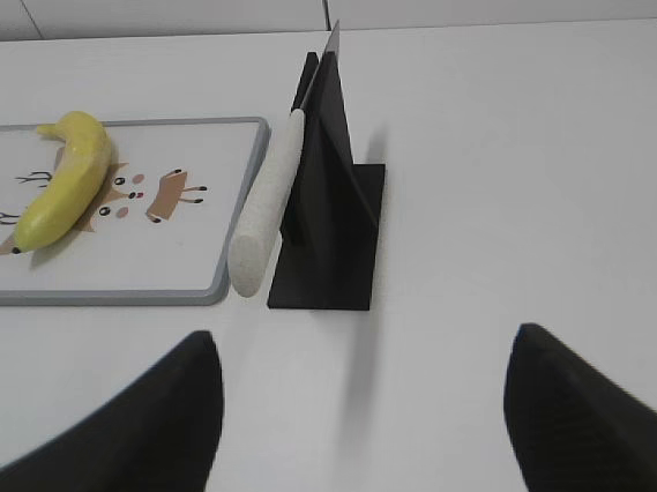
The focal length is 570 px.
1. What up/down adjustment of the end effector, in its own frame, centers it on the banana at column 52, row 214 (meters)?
The TCP, moving up or down in the end effector's frame to center on the banana at column 52, row 214, needs to go 0.088 m down.
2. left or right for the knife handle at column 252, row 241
Confirmed: left.
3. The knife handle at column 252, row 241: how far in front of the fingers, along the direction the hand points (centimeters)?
15.0 cm ahead.
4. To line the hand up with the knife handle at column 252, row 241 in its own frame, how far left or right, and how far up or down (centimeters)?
The in-plane displacement from the gripper axis to the knife handle at column 252, row 241 amounts to 5.1 cm to the left and 3.2 cm down.
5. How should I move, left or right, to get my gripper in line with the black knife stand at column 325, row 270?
Left, I think.
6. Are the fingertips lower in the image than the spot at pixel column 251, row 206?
Yes.
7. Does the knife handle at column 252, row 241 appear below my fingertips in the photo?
No.
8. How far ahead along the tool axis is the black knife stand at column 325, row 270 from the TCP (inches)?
Looks like 10.4 in.
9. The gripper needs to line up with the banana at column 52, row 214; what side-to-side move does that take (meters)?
Roughly 0.249 m to the left for the banana at column 52, row 214.
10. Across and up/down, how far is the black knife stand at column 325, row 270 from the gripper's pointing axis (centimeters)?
The in-plane displacement from the gripper axis to the black knife stand at column 325, row 270 amounts to 2.5 cm to the left and 10.3 cm down.
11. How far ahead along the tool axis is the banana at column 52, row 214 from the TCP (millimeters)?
The banana at column 52, row 214: 345 mm.
